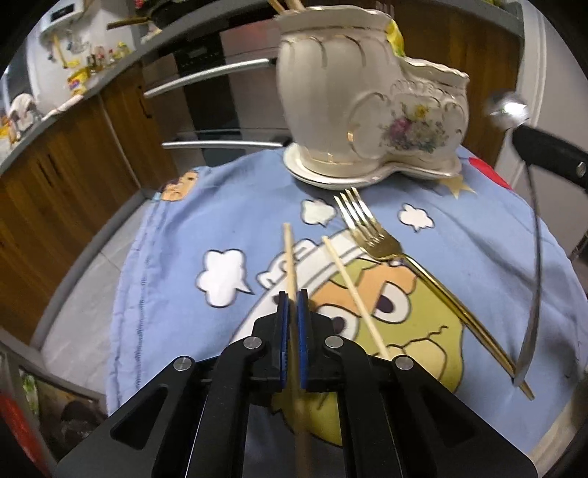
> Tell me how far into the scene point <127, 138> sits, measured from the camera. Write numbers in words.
seventy-eight centimetres
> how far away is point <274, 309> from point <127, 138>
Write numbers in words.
one hundred sixteen centimetres
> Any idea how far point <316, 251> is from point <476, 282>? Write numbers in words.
twelve centimetres
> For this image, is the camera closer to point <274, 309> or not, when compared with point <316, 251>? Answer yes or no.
yes
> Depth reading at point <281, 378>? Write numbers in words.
seven centimetres
